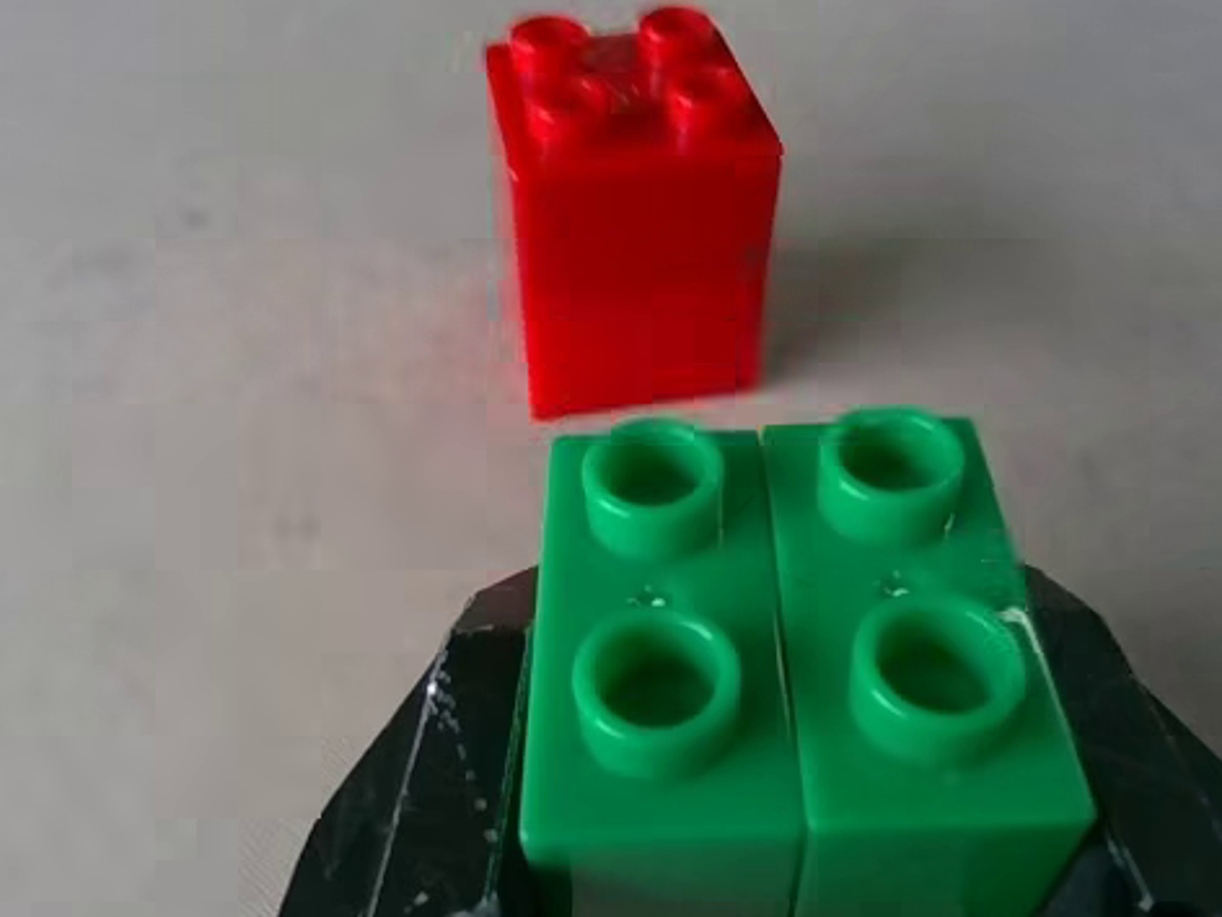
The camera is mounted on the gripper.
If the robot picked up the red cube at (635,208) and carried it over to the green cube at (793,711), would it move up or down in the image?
down
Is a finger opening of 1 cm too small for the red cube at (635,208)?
yes
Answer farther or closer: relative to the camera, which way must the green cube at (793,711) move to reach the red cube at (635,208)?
farther
